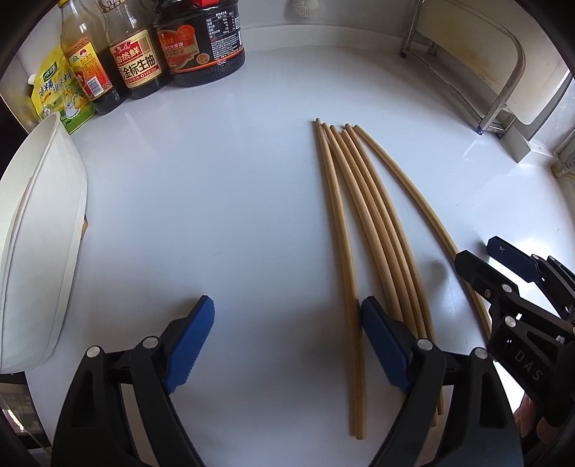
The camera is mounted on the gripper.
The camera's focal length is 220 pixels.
(1) What distance is there between the point at column 154, row 157 and the chopsticks @ column 372, row 232?
Solution: 18.6 cm
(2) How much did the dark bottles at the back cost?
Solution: Can't tell from the photo.
(3) What's the range from the camera to the point at column 216, row 109?
Solution: 17.9 cm
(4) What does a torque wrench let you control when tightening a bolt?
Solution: How much turning force is applied.
(5) Depth estimate for the point at column 231, row 151, please.
Solution: 15.8 cm
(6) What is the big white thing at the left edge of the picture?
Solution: A white bowl or basin, partly in view.
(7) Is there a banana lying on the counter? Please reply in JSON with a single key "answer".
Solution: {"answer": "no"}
